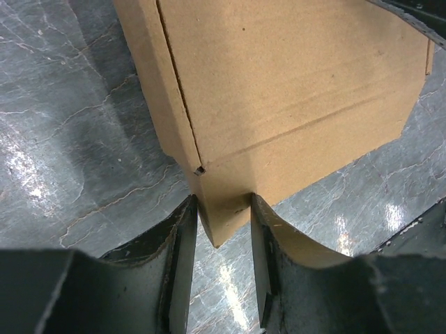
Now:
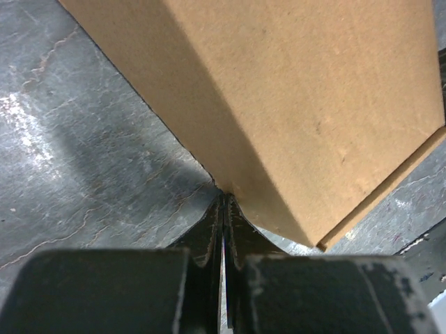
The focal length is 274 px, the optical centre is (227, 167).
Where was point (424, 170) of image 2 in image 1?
[412, 159]
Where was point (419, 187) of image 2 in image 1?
[409, 173]
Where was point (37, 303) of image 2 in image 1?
on the gripper
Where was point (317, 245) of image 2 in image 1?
moved
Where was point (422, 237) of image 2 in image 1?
[417, 220]
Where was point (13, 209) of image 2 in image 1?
[119, 160]
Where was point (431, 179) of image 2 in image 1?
[418, 167]
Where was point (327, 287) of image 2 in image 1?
on the gripper
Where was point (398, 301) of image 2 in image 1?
on the gripper
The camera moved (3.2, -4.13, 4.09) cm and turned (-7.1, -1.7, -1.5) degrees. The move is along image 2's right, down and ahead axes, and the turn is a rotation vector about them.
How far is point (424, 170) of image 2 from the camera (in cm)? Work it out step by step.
Match in image 1: (412, 159)
Lens distortion: small
Without the rotation = (412, 159) rotated by (7.1, 1.7, 1.5) degrees = (427, 129)
Disparity in y = 129 - 170 = -41 px
Pixels from centre = 129 - 167 = -38 px
Depth = (focal length · move down - pixels from centre · move ahead) / disparity = (274 · (-4.13) - (-38) · 4.09) / (-41) = (-1131.62 - (-155.42)) / (-41) = -976.2 / (-41) = 23.8 cm
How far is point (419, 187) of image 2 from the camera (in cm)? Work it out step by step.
Match in image 1: (409, 173)
Lens distortion: small
Without the rotation = (409, 173) rotated by (7.1, 1.7, 1.5) degrees = (422, 144)
Disparity in y = 144 - 187 = -43 px
Pixels from centre = 144 - 167 = -23 px
Depth = (focal length · move down - pixels from centre · move ahead) / disparity = (274 · (-4.13) - (-23) · 4.09) / (-43) = (-1131.62 - (-94.07)) / (-43) = -1037.55 / (-43) = 24.1 cm
